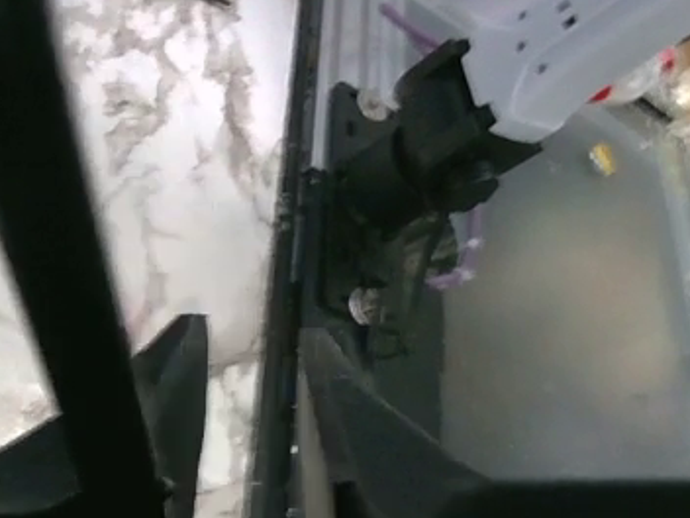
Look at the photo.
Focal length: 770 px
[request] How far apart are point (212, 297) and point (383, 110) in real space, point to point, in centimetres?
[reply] About 24.8 cm
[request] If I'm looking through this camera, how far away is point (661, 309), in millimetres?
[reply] About 814 mm
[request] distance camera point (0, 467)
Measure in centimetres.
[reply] About 7.6 cm
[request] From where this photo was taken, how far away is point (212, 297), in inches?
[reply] About 17.9 in
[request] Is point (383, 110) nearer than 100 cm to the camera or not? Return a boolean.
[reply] True
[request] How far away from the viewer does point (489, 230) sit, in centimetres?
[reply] About 66.5 cm
